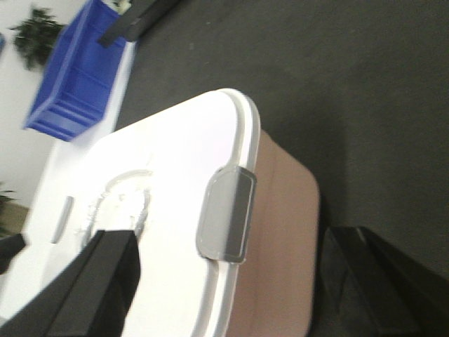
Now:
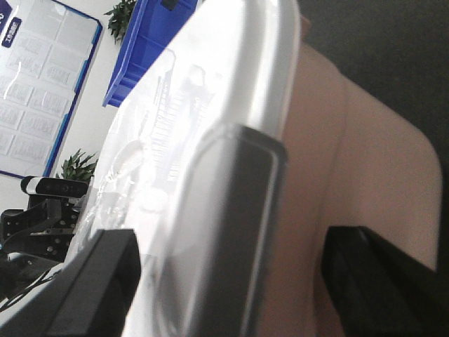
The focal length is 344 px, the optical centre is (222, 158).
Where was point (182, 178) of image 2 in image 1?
[197, 190]
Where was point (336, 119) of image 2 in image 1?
[259, 166]
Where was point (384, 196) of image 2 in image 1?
[278, 202]
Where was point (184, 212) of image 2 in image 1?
[205, 202]
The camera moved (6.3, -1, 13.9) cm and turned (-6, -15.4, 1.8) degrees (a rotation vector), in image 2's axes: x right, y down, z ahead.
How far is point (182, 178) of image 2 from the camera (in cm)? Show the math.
Match in image 1: (197, 190)
Lens distortion: small
Corrected for the turn = (197, 190) rotated by (6, 15.4, -1.8) degrees = (291, 153)
Disparity in x = 291 - 182 = 109 px
Pixels from centre = 291 - 222 = 69 px
Depth = (focal length · move right - pixels from centre · move ahead) / disparity = (344 · 6.3 - 69 · 13.9) / 109 = (2167.2 - 959.1) / 109 = 1208.1 / 109 = 11.1 cm
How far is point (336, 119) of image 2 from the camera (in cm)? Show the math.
Match in image 1: (259, 166)
Lens distortion: small
Corrected for the turn = (259, 166) rotated by (6, 15.4, -1.8) degrees = (358, 126)
Disparity in x = 358 - 336 = 22 px
Pixels from centre = 358 - 222 = 136 px
Depth = (focal length · move right - pixels from centre · move ahead) / disparity = (344 · 6.3 - 136 · 13.9) / 22 = (2167.2 - 1890.4) / 22 = 276.8 / 22 = 12.6 cm
